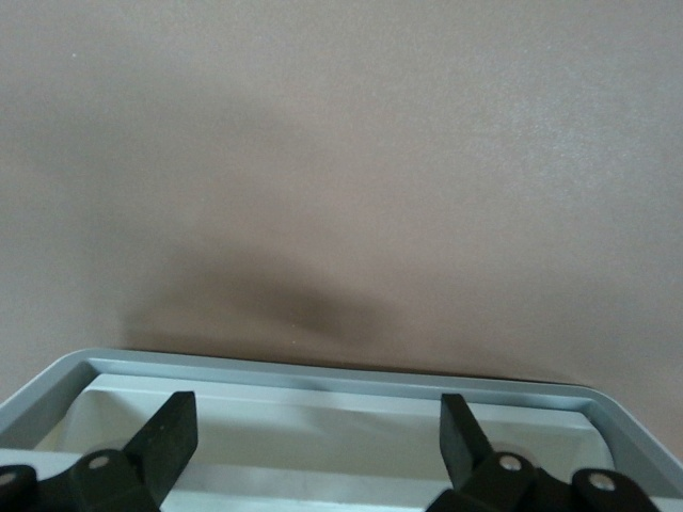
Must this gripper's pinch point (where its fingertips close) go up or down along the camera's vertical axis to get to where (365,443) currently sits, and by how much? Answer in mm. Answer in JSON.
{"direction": "down", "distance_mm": 23}

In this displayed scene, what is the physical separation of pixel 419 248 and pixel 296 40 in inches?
4.24

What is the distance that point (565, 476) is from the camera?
197mm

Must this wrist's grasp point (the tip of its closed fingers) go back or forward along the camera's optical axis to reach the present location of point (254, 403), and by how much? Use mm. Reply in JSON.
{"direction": "forward", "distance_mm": 26}

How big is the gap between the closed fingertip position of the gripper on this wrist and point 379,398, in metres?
0.046

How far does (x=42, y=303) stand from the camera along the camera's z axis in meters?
0.215

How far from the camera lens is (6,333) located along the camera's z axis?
221 mm

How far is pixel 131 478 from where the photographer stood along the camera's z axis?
9.5 cm

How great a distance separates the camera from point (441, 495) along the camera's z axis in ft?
0.286

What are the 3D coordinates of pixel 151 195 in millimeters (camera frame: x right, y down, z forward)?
(-92, -31, 196)

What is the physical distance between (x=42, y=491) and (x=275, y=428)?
0.335 ft

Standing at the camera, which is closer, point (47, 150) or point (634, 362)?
point (47, 150)

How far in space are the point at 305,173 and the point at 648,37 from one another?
15.5 cm

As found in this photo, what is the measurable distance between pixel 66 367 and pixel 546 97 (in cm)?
25.1

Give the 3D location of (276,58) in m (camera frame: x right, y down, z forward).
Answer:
(-0.029, -0.087, 0.177)

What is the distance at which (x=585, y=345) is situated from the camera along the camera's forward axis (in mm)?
214

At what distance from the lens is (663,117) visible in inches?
7.09

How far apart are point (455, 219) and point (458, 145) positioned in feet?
0.111

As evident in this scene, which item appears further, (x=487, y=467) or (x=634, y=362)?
(x=634, y=362)

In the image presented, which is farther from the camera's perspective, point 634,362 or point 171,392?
point 634,362

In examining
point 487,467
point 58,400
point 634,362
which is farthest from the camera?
point 634,362

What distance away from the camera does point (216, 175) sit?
0.632 ft

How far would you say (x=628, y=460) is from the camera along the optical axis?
17.9cm

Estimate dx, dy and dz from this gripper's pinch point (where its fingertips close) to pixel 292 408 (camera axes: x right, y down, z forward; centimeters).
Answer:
(-1.4, 0.6, 2.6)

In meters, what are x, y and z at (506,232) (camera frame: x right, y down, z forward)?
(0.077, -0.014, 0.197)

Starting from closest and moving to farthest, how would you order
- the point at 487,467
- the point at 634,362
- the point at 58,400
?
the point at 487,467, the point at 58,400, the point at 634,362

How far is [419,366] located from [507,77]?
0.477 ft
